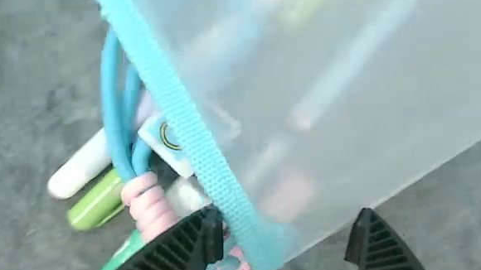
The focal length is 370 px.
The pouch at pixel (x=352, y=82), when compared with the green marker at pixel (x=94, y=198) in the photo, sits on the right.
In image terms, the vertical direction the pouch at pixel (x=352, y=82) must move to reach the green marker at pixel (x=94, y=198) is down.
